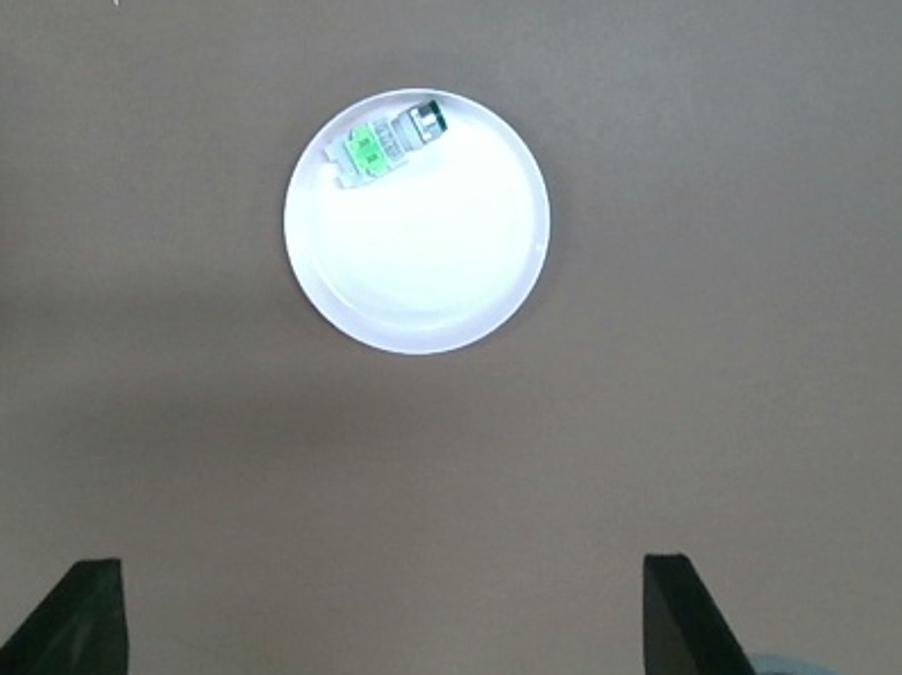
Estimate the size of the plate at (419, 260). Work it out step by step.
Actual size ≈ 18.4 cm
Opposite edges: (416, 89), (416, 353)
Size in pixels = 353 - 89 = 264 px
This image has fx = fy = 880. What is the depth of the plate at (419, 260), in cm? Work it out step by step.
Depth = focal length × actual size / size in pixels = 880 × 18.4 / 264 = 61.3 cm
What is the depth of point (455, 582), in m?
0.658
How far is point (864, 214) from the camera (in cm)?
63.2
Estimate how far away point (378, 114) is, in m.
0.597
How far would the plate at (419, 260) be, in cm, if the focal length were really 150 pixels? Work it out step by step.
Depth = focal length × actual size / size in pixels = 150 × 18.4 / 264 = 10.5 cm
